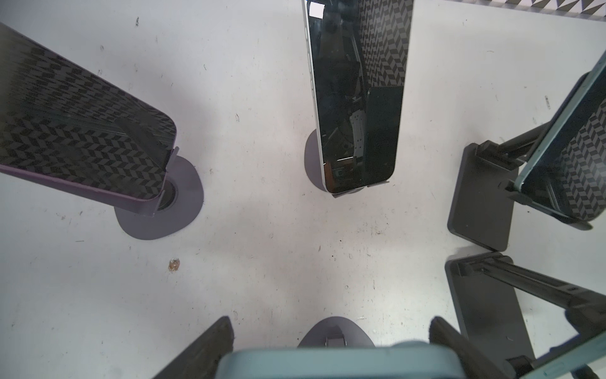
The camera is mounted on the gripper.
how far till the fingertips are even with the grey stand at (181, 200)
Roughly 14 cm ahead of the tips.
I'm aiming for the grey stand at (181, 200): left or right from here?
Looks like left.
